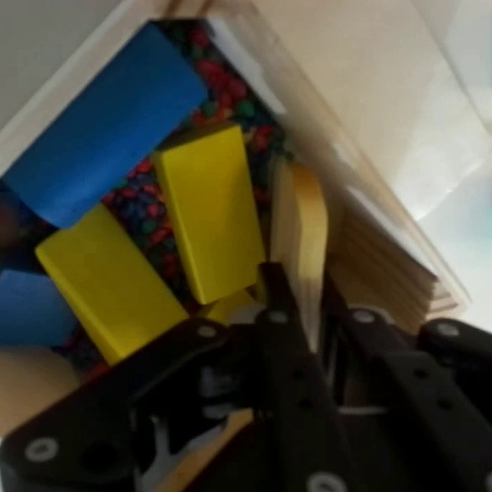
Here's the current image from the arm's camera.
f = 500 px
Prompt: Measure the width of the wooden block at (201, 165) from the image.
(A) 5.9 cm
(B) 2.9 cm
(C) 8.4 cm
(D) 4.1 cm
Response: B

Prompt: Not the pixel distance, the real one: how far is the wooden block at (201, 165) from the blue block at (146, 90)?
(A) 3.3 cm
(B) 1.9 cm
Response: A

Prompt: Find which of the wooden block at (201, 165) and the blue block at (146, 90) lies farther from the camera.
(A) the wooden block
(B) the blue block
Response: A

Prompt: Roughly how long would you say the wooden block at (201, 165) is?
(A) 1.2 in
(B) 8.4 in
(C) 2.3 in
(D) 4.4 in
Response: C

